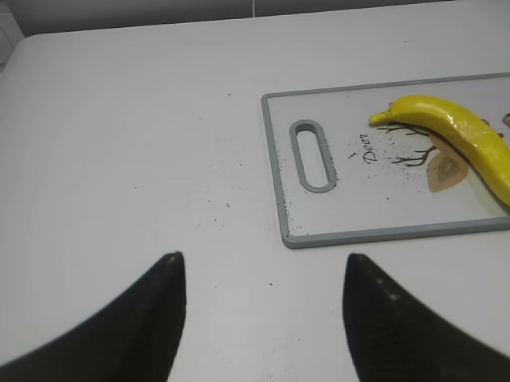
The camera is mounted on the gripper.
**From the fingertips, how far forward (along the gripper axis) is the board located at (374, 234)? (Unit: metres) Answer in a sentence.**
The approach-axis offset between the TCP and the board located at (374, 234) is 0.234 meters.

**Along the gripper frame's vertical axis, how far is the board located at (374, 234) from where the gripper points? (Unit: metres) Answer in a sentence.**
The gripper's vertical error to the board located at (374, 234), expressed in its own frame, is 0.109 meters down.

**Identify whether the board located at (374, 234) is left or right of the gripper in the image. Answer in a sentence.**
The lateral correction needed for the board located at (374, 234) is to the right.

